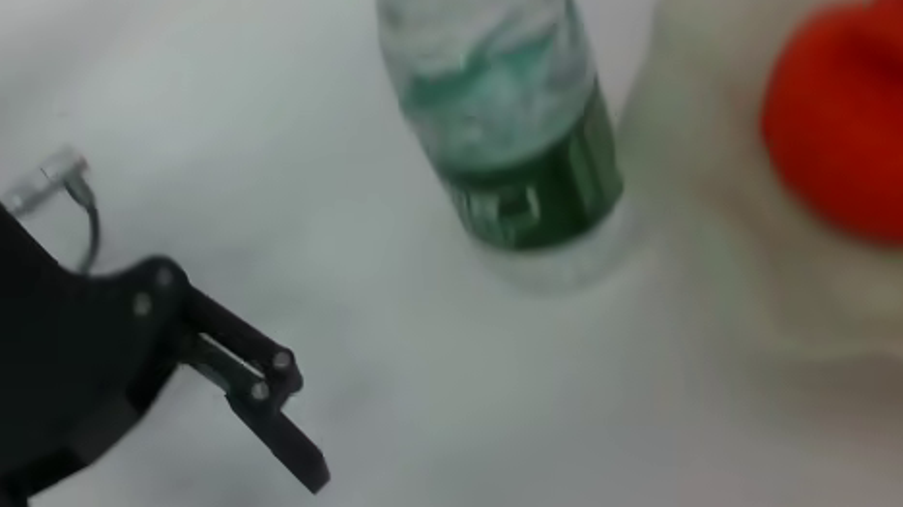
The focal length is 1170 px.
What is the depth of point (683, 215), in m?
0.363
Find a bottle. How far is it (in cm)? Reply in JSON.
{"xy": [488, 57], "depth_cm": 32.5}
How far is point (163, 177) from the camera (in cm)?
52.4
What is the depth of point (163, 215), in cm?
51.1
